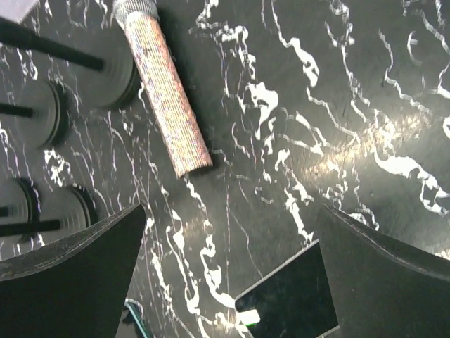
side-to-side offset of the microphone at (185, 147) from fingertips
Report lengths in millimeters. Left 47mm.
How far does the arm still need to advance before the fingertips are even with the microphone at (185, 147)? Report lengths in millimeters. Approx. 141mm.
